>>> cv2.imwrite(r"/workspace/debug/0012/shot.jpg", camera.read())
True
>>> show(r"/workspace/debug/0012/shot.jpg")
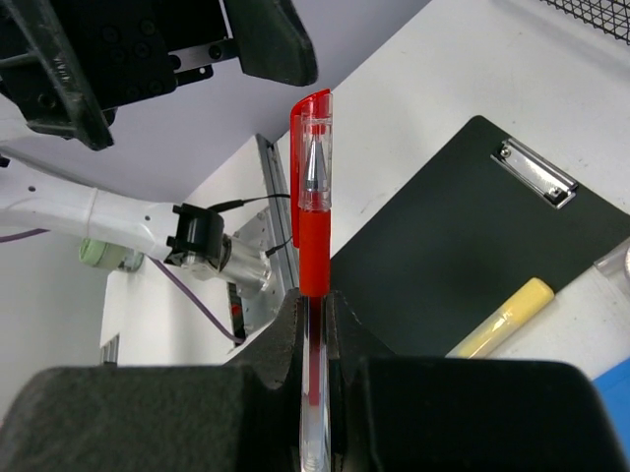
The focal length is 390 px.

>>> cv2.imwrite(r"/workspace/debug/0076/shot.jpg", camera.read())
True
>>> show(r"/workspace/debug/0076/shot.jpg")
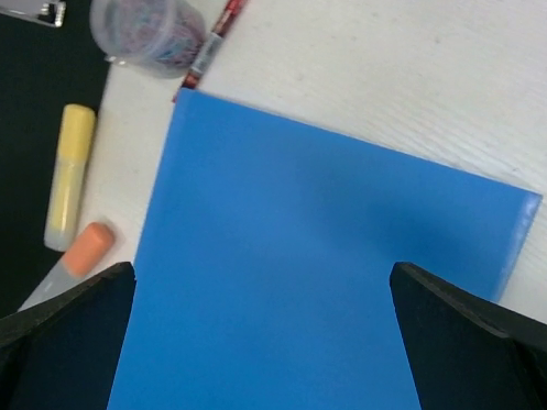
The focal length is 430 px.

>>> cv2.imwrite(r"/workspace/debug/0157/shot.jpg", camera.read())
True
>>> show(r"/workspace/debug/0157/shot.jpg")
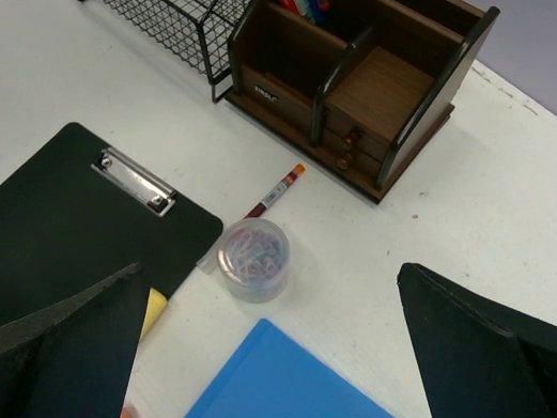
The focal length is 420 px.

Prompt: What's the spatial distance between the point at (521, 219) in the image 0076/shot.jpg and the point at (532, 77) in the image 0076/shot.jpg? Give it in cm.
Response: 8.5

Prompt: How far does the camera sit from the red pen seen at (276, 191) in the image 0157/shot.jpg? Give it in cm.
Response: 41.0

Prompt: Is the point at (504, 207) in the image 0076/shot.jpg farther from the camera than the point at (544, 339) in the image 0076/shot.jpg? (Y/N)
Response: Y

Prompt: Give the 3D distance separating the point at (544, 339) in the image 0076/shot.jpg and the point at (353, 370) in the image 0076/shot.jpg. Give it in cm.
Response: 21.6

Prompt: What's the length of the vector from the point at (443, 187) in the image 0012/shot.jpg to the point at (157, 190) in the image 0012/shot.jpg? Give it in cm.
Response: 63.7

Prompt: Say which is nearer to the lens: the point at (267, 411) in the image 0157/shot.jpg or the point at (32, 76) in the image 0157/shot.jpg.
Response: point at (267, 411) in the image 0157/shot.jpg

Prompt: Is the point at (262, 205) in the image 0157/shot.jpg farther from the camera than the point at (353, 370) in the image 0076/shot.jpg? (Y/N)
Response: Y

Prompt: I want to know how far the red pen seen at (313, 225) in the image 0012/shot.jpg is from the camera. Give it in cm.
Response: 12.4

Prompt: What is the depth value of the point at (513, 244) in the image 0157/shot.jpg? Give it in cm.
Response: 39.1

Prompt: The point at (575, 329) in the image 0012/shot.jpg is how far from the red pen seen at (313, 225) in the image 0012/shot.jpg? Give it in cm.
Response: 30.6

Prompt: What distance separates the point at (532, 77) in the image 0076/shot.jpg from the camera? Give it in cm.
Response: 25.6

